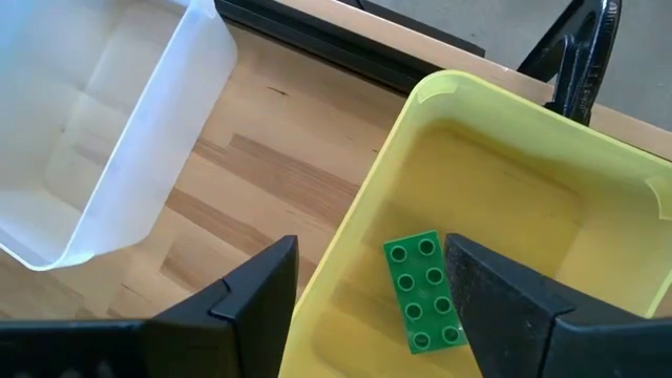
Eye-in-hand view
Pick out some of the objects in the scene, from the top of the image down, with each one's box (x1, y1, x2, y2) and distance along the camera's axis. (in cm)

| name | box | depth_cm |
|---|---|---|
| clear plastic bin | [0, 0, 236, 270] | 26.2 |
| black metal clamp | [518, 0, 622, 125] | 18.2 |
| yellow plastic bin | [281, 71, 672, 377] | 20.0 |
| green toy brick | [383, 231, 467, 354] | 17.7 |

